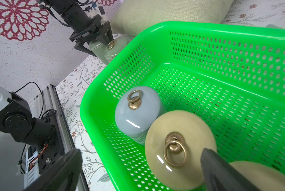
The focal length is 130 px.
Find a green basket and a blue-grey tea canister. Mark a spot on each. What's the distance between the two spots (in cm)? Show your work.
Green basket: at (218, 28), depth ~ 21.6 cm
Blue-grey tea canister: at (138, 110), depth ~ 19.3 cm
Gap across the image ~ 18.2 cm
Depth gap = 21.6 - 19.3 = 2.3 cm
Straight-line distance = sqrt(gap across the image**2 + depth gap**2) = sqrt(18.2**2 + 2.3**2) = 18.3 cm
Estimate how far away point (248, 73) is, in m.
0.213
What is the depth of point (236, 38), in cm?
19.8
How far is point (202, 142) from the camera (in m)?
0.135
